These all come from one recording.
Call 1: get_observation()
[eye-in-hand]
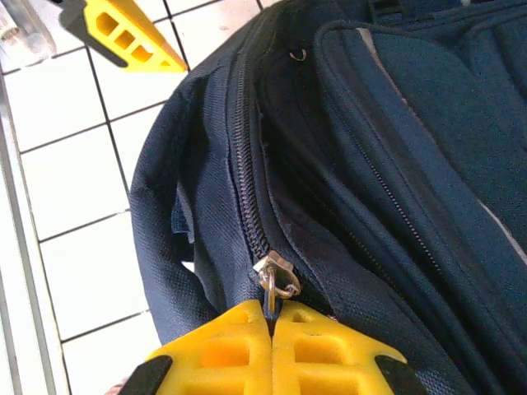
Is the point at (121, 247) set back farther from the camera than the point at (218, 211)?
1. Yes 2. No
1

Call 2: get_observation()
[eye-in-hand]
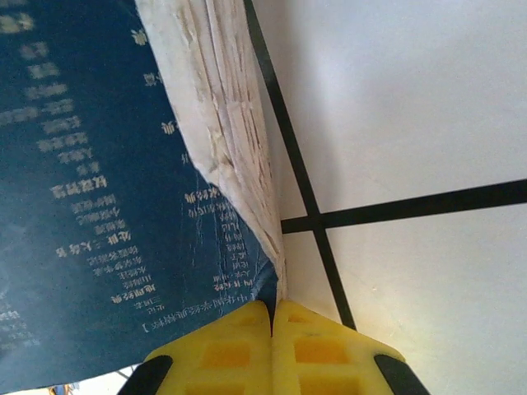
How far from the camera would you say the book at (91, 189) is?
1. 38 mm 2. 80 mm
2

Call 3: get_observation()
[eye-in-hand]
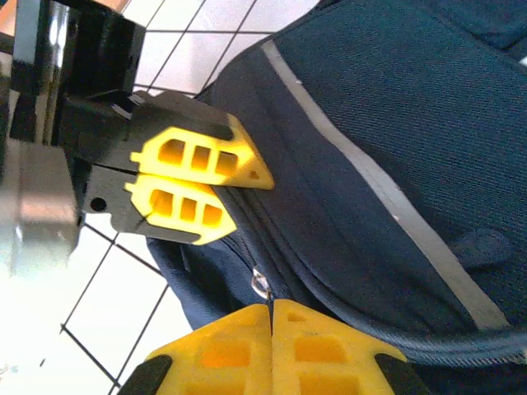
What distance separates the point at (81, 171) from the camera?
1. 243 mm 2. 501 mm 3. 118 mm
3

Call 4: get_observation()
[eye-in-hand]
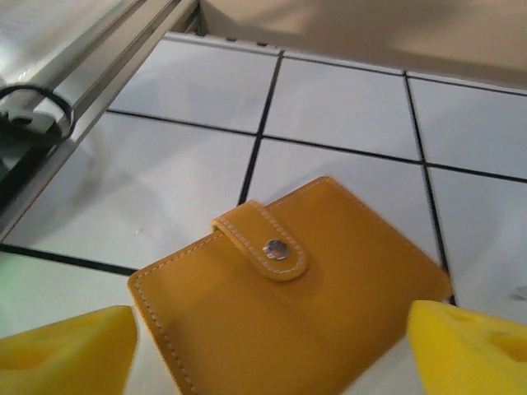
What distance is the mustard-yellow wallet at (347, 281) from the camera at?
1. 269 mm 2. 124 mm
2

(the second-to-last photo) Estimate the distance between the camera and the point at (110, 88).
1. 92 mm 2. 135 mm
2

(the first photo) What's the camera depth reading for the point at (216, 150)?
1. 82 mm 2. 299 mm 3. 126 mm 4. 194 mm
3

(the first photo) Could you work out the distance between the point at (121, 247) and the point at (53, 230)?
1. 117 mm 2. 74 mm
2

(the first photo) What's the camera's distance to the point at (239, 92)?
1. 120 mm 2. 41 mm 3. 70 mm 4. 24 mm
1

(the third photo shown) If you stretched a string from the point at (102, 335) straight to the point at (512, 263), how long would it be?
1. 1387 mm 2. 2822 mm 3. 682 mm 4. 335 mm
4

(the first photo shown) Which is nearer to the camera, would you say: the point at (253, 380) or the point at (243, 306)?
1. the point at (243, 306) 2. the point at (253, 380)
2

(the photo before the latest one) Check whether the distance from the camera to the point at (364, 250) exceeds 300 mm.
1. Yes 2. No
2

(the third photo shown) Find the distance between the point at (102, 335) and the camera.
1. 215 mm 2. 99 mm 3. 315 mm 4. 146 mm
3

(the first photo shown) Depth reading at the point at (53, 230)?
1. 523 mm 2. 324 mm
2

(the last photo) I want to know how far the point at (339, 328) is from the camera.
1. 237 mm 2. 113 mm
2

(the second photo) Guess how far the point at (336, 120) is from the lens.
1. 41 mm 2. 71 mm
2

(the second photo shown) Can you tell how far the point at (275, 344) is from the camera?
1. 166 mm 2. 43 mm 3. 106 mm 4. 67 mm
4

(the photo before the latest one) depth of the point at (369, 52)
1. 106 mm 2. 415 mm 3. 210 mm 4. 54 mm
3

